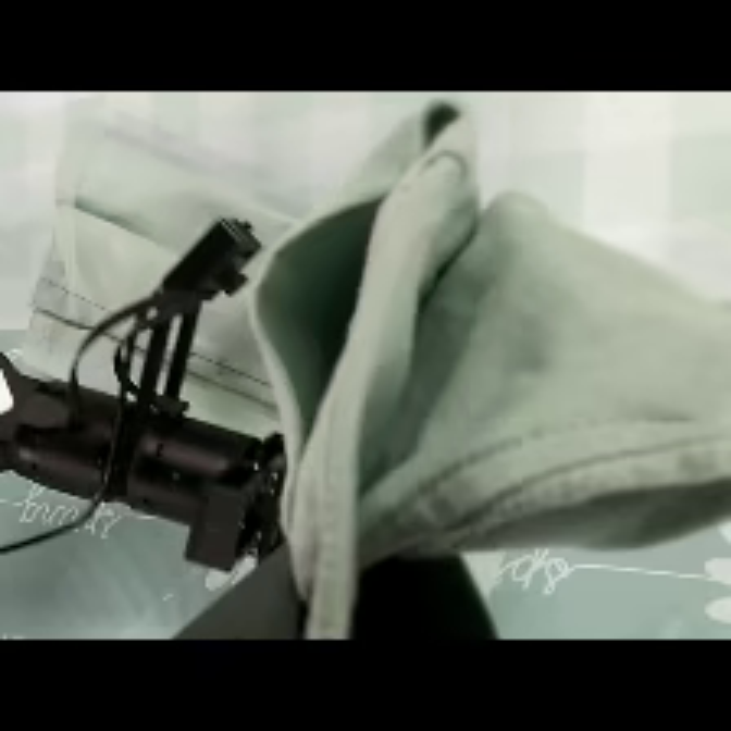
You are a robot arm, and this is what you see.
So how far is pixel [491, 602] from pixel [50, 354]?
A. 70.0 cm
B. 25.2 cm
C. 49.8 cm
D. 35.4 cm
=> D. 35.4 cm
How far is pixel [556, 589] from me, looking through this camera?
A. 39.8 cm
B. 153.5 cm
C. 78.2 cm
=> A. 39.8 cm
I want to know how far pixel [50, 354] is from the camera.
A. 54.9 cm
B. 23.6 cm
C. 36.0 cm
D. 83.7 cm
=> A. 54.9 cm
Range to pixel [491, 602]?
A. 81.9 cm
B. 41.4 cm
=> B. 41.4 cm
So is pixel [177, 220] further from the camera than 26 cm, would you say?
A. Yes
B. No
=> A. Yes
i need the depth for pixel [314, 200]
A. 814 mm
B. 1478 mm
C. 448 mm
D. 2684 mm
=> C. 448 mm
